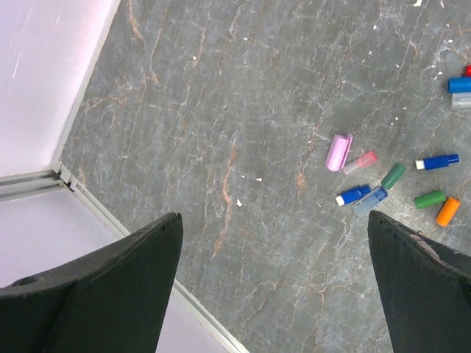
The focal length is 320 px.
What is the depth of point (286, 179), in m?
0.409
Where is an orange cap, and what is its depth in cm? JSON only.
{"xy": [449, 209], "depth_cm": 33.8}
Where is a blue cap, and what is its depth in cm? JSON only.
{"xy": [462, 84], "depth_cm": 30.8}
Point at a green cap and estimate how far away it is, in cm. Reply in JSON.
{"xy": [397, 170], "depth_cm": 34.8}
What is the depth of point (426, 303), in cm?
9.0
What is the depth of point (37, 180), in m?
0.576
